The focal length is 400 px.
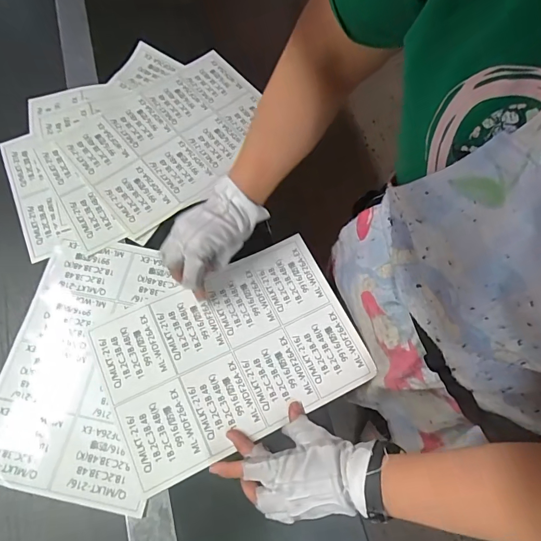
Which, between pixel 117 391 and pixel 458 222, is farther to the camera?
pixel 117 391

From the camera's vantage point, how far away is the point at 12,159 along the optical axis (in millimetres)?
582

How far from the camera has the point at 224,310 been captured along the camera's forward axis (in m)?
0.51

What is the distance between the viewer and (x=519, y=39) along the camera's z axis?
186 mm

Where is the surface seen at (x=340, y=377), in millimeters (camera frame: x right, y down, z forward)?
(84, 129, 479)

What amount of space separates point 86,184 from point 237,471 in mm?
424

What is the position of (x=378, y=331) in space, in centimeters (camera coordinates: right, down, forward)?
(11.6, 6.6, 43.3)

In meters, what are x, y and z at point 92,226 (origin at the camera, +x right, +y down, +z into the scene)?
(-0.238, -0.058, 0.540)

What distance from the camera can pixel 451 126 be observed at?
22.6 cm

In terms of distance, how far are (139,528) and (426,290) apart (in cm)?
37.3

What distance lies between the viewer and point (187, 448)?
0.44 m

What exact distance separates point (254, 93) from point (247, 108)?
0.03 meters

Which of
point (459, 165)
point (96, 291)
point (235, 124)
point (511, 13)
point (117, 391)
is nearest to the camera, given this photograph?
point (511, 13)

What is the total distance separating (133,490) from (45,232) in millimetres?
345

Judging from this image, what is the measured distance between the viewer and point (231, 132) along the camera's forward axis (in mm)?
612

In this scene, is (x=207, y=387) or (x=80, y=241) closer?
(x=207, y=387)

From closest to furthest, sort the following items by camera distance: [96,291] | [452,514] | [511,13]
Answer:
[511,13]
[452,514]
[96,291]

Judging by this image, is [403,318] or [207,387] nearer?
[403,318]

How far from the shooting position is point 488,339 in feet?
0.87

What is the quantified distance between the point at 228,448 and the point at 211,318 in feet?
0.50

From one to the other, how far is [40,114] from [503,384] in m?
0.68

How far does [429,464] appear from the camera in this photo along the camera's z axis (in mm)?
329

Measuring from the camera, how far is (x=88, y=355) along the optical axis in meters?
0.47
